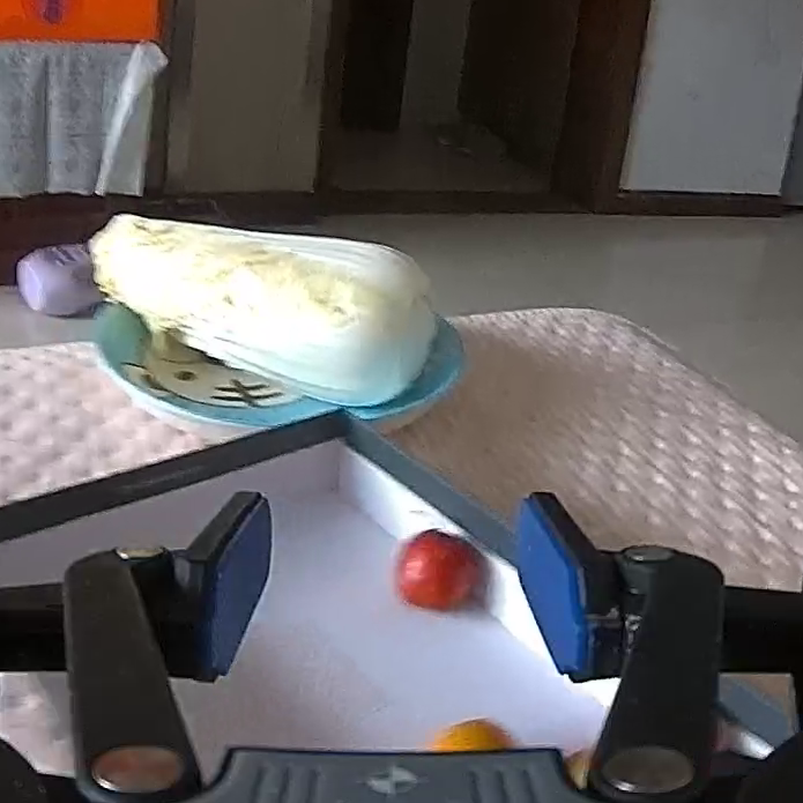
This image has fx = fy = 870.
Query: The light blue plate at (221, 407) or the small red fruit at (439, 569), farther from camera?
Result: It's the light blue plate.
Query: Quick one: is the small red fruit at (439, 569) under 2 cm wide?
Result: No
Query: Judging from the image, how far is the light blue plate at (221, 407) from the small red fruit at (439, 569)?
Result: My estimate is 152 mm.
